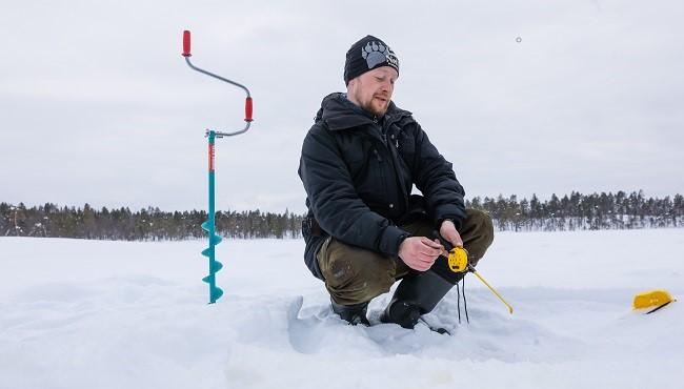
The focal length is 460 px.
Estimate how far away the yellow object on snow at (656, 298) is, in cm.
251.2
